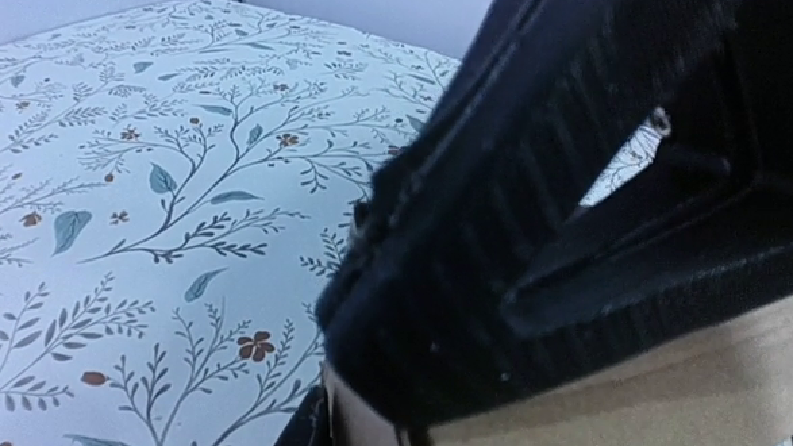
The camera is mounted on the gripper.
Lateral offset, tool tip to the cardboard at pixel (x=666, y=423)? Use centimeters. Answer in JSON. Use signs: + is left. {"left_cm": -3.7}
